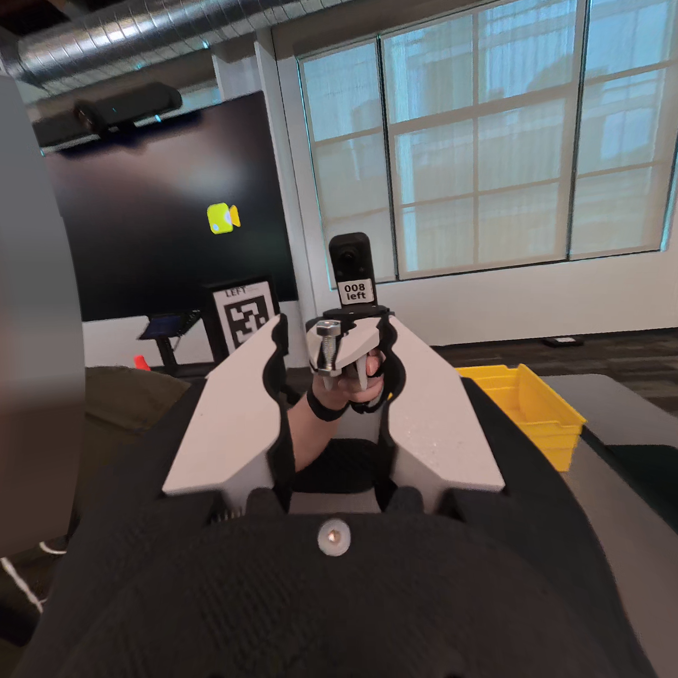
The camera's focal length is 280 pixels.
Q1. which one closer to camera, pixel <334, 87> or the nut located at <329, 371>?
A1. nut located at <329, 371>

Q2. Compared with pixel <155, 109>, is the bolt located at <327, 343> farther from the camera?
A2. No.

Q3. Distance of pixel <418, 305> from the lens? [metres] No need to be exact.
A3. 2.9

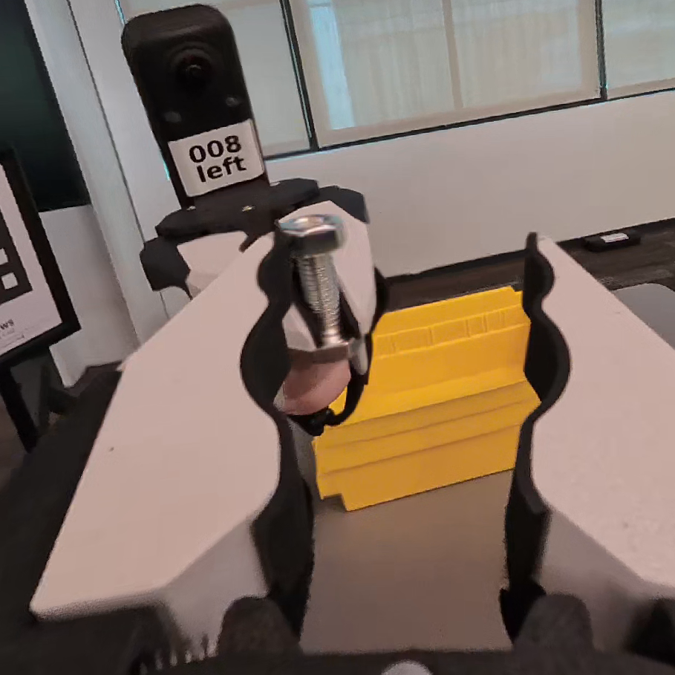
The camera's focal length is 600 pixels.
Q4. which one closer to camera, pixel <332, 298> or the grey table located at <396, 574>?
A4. pixel <332, 298>

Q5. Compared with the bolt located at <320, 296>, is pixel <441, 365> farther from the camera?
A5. Yes.

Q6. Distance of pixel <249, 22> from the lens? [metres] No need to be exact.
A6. 2.7

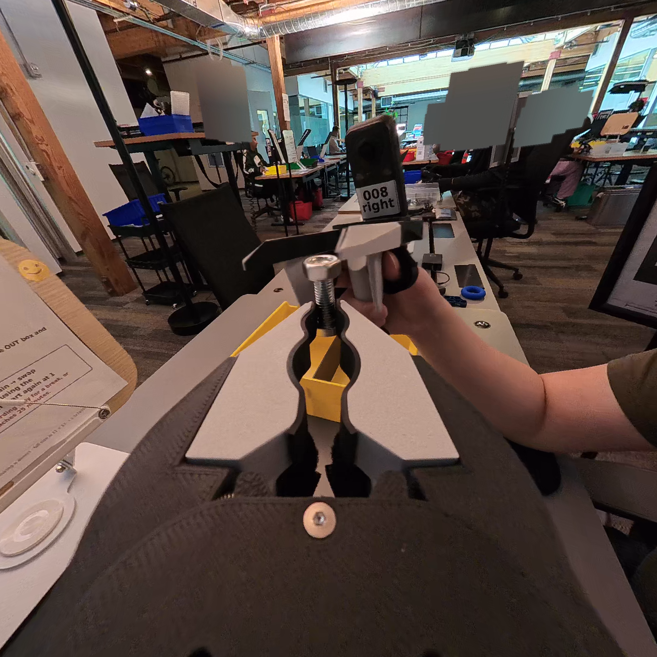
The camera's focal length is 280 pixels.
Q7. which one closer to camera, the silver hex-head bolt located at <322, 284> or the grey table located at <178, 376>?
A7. silver hex-head bolt

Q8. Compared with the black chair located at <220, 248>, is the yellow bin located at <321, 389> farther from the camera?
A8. No.

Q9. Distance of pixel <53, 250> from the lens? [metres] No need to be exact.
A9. 3.6

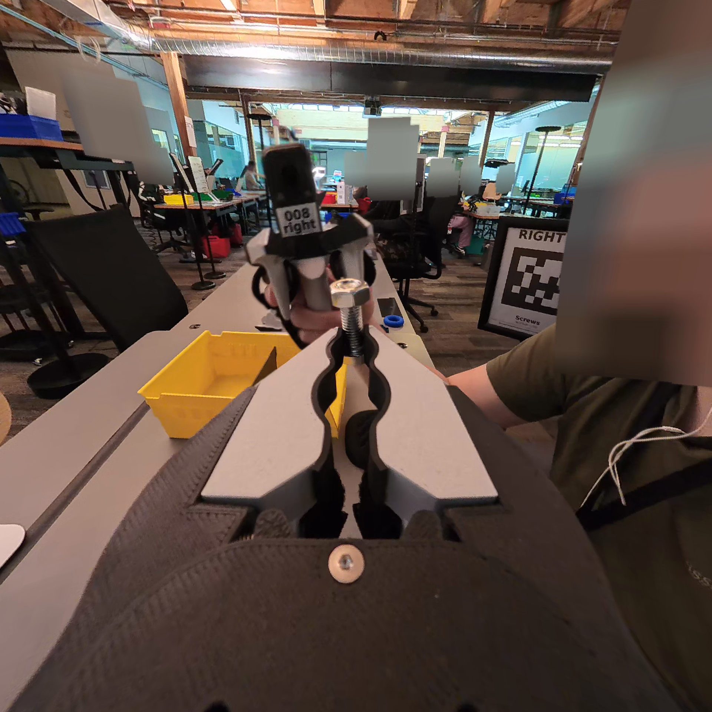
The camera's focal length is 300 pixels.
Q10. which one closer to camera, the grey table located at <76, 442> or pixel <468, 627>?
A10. pixel <468, 627>

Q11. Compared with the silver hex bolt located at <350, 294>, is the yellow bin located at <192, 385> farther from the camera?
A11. Yes.

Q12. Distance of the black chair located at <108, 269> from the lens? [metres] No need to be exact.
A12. 0.9

